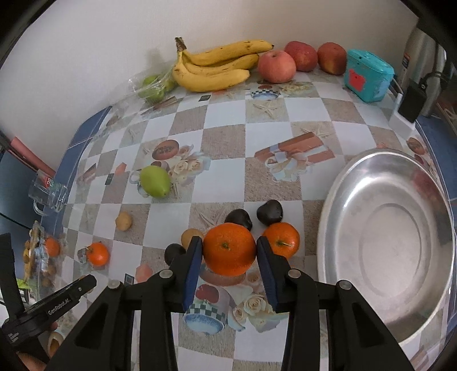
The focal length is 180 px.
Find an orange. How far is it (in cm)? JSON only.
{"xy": [229, 245], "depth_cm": 11.4}
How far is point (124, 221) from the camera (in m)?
0.212
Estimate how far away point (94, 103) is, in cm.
44.7
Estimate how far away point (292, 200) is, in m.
0.185
